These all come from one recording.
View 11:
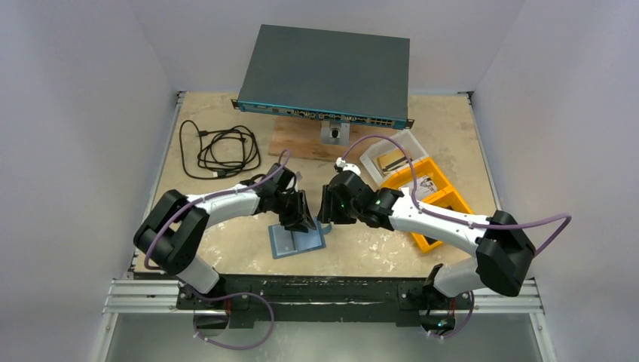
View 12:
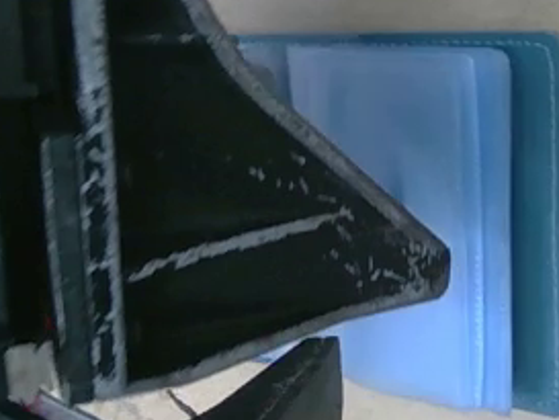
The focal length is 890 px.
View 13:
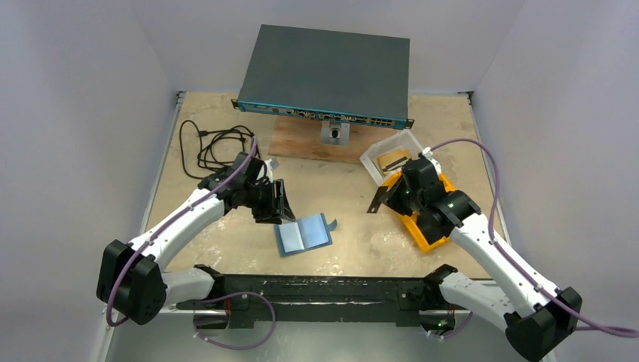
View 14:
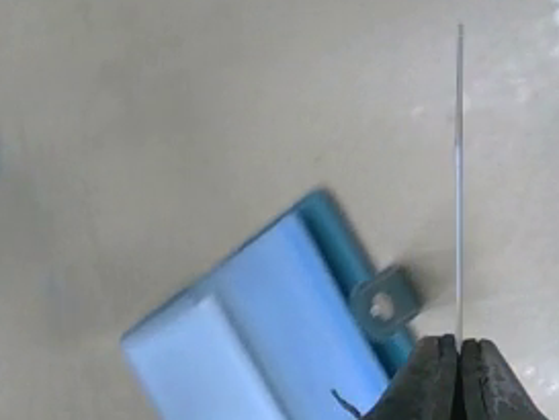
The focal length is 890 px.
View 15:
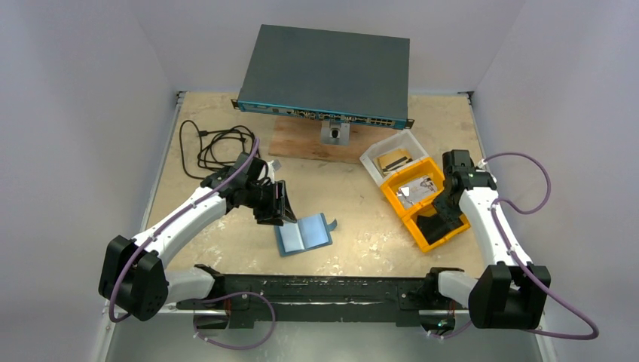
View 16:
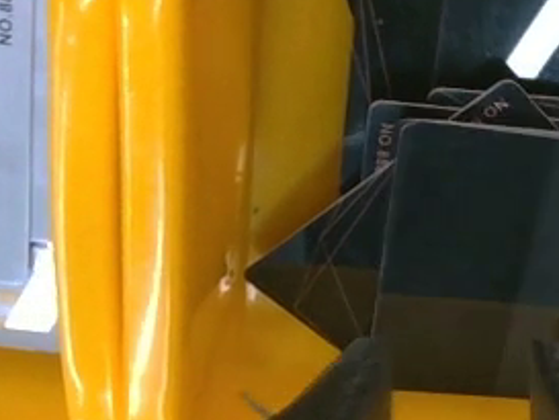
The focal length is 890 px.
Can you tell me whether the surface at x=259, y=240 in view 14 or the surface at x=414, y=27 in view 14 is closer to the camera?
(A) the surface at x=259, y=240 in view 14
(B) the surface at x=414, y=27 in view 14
(B) the surface at x=414, y=27 in view 14
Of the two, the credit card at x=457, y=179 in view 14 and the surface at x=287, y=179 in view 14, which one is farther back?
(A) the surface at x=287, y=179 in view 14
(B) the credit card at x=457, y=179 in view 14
(A) the surface at x=287, y=179 in view 14
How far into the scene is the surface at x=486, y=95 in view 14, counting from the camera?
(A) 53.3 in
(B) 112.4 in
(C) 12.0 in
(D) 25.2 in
(C) 12.0 in
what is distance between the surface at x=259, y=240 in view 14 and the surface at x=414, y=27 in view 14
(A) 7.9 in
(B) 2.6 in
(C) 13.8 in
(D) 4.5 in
(D) 4.5 in
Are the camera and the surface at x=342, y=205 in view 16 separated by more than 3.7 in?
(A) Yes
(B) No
(A) Yes
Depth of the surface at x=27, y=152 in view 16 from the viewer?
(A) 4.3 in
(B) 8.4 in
(B) 8.4 in
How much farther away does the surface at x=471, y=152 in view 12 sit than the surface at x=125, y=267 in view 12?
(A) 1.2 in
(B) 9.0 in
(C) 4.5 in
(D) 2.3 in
(D) 2.3 in
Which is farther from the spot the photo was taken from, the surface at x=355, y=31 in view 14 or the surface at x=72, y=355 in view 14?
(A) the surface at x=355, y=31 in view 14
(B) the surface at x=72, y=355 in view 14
(B) the surface at x=72, y=355 in view 14
